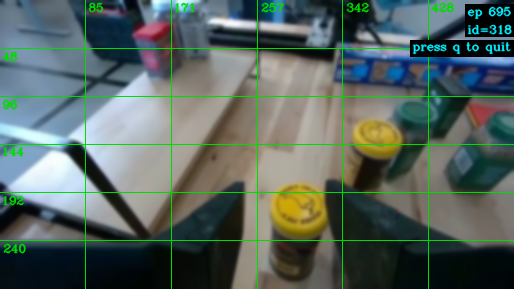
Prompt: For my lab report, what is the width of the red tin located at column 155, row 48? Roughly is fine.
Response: About 76 millimeters.

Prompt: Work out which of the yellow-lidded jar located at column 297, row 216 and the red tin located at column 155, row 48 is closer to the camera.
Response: The yellow-lidded jar is in front.

